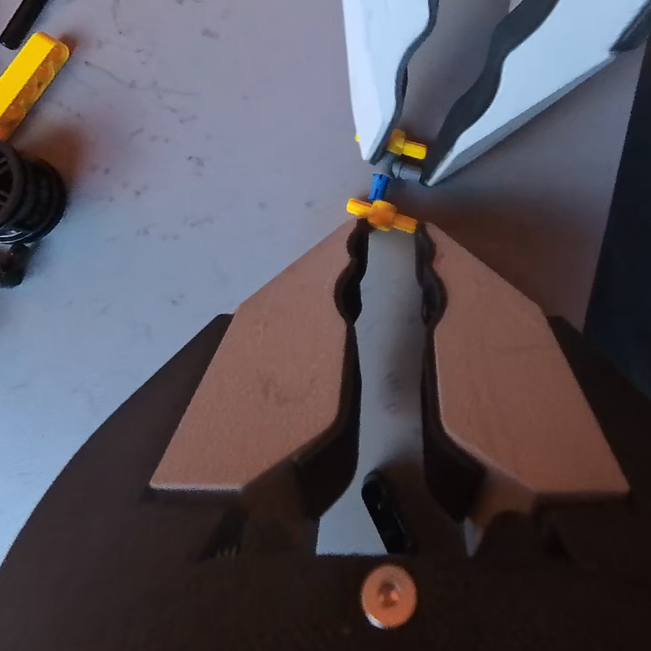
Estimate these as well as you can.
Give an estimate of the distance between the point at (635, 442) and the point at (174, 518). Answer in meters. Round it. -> 0.07 meters.
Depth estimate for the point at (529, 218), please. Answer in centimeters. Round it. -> 14 centimeters.
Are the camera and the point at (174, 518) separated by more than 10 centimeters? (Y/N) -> N.
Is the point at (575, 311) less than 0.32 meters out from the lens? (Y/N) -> Y.
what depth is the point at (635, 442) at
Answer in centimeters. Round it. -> 7 centimeters.
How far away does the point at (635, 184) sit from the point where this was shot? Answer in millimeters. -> 230 millimeters.
